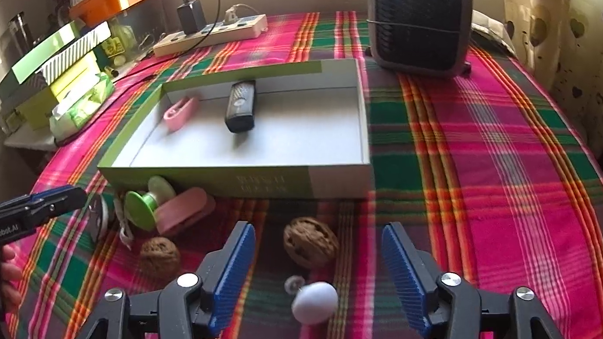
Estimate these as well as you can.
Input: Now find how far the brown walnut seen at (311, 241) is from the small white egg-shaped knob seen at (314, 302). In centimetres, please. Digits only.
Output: 3.4
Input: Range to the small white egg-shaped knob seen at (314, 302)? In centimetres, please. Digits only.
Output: 11.8
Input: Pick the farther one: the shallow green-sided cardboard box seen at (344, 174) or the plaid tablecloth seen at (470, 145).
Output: plaid tablecloth
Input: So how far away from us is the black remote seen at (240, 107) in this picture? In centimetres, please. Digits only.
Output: 23.9
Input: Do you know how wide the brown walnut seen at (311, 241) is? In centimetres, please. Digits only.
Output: 3.3
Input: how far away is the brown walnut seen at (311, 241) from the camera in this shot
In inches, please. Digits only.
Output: 5.5
